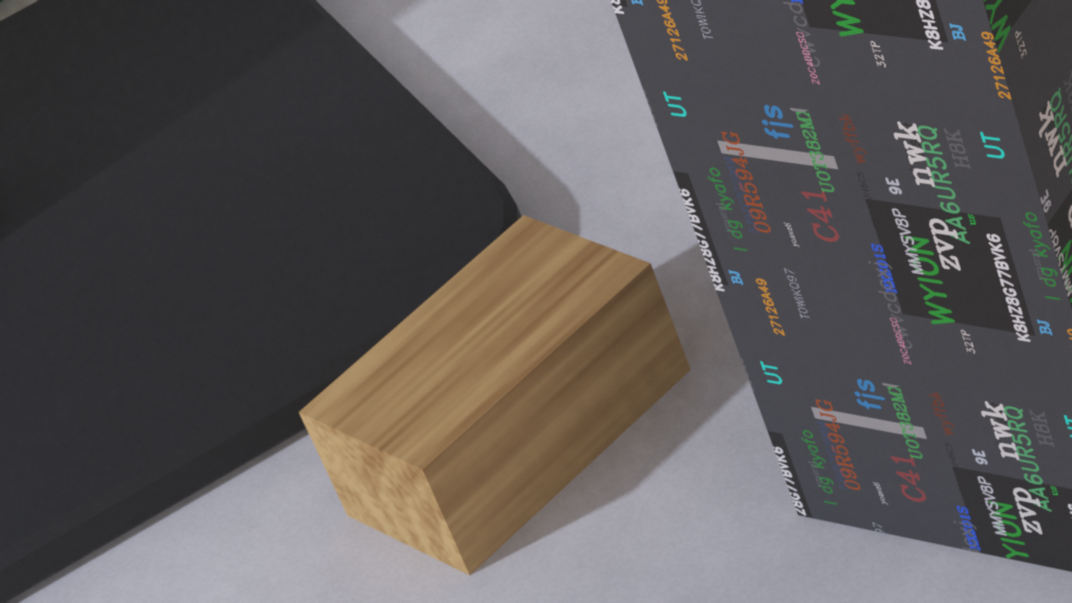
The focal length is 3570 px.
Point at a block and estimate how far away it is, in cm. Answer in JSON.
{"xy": [496, 392], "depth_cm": 58.3}
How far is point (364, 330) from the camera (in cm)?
63.2
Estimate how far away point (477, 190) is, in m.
0.654
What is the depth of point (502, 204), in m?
0.648
